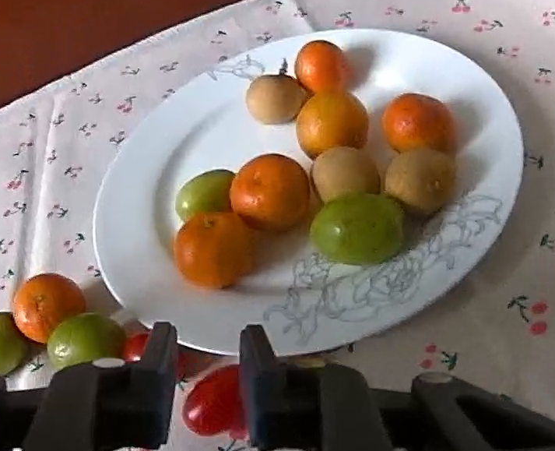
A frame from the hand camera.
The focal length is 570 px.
[request] I want to know how far pixel (374, 442) is from the camera. Measure in centimetres. Round it. Return JSON.
[reply] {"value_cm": 7}
[request] I want to know how far the plate near (135, 161) is from the camera. Measure in centimetres. Round it. Return JSON.
[reply] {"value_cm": 30}
[request] I want to know how far pixel (145, 251) is from the camera. Measure in centimetres. Round it. Return JSON.
[reply] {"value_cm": 26}
[request] I want to know how far the red cherry tomato near (213, 406) is from the camera. Measure in centimetres. Round it. Return JSON.
[reply] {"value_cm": 18}
